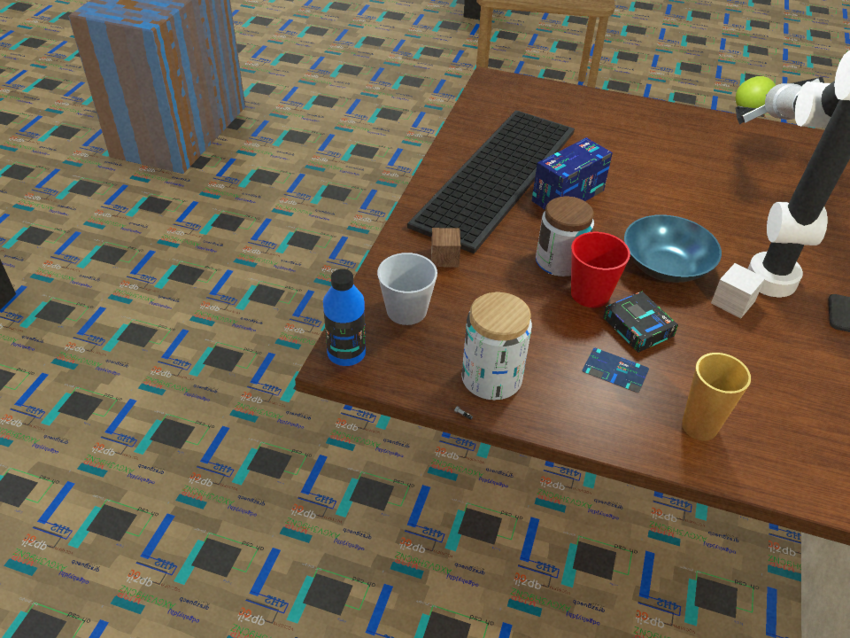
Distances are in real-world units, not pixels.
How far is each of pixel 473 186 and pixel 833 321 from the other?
0.63 metres

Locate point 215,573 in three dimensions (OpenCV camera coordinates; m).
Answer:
(-0.432, 0.525, 1.677)

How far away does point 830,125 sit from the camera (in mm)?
1103

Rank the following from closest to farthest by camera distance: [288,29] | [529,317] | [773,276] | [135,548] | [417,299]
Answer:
[529,317] < [417,299] < [773,276] < [135,548] < [288,29]

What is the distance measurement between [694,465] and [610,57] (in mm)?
2581

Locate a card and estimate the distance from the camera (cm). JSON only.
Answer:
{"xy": [615, 369], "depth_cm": 118.7}

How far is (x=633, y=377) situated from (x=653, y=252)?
286mm

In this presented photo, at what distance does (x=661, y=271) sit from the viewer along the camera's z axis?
1337 mm

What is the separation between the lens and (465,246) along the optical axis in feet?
4.46

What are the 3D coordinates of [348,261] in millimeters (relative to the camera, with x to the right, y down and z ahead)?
(-223, -167, 2371)

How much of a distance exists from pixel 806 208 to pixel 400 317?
61.9cm

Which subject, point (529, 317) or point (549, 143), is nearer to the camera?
point (529, 317)

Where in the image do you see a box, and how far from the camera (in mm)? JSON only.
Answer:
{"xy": [640, 321], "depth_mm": 1223}

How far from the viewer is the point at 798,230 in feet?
4.00

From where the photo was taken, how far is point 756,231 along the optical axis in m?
1.43

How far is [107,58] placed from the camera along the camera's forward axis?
2417 millimetres

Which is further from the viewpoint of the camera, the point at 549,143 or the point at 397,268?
the point at 549,143

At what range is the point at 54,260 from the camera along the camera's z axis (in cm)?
234.1

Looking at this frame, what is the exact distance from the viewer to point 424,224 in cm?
139.1
